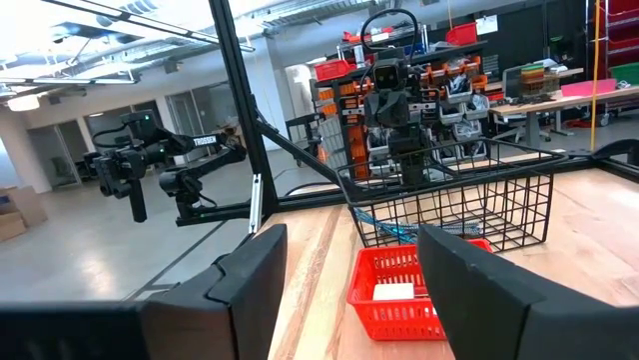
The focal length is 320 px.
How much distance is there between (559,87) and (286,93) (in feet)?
11.893

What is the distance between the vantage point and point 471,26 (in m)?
2.058

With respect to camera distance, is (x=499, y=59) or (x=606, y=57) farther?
(x=499, y=59)

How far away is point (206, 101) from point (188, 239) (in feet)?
9.088

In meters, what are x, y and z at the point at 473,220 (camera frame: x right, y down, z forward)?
(0.263, 0.066, 0.558)

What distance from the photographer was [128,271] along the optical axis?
2.600 meters

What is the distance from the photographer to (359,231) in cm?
54.7

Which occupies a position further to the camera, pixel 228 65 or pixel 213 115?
pixel 213 115

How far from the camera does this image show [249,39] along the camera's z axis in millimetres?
4943

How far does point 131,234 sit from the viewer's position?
3.461 meters

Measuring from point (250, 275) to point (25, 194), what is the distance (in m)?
5.868

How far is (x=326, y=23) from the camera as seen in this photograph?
492.2cm

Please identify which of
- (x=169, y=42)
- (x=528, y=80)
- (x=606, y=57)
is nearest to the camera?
(x=528, y=80)

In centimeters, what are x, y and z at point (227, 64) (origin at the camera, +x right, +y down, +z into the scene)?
(-21.0, -26.3, 72.2)

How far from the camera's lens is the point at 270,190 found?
803mm

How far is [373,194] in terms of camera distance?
76.4cm

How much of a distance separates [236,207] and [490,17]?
439.9 cm

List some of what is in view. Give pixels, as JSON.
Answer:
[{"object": "tiny white block", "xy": [393, 293]}]
